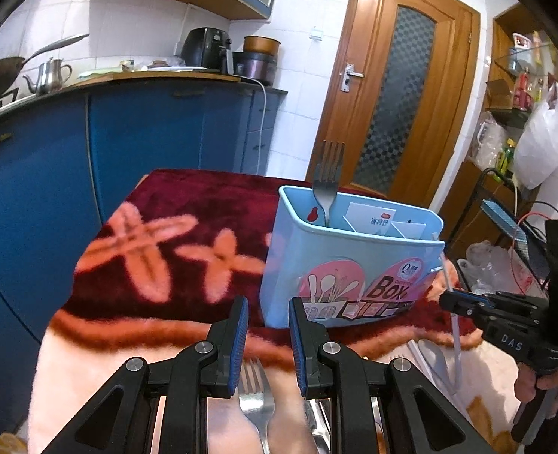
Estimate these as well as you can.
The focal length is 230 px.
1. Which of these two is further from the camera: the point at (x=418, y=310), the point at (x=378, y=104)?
the point at (x=378, y=104)
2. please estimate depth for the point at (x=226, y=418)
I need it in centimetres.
11.2 centimeters
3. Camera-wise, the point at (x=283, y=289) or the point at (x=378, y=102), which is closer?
the point at (x=283, y=289)
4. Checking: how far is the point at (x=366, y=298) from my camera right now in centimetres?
18.1 centimeters
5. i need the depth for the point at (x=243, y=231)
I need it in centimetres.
29.0 centimeters
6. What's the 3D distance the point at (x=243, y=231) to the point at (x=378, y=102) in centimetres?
126.2 centimeters
